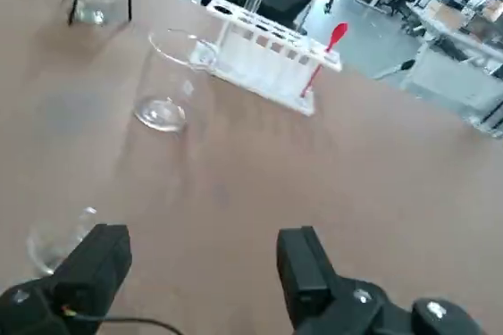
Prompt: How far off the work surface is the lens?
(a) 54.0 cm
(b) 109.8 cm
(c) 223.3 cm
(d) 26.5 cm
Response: d

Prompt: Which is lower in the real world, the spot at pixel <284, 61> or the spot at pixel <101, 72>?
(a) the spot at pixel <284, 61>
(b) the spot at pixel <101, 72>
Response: b

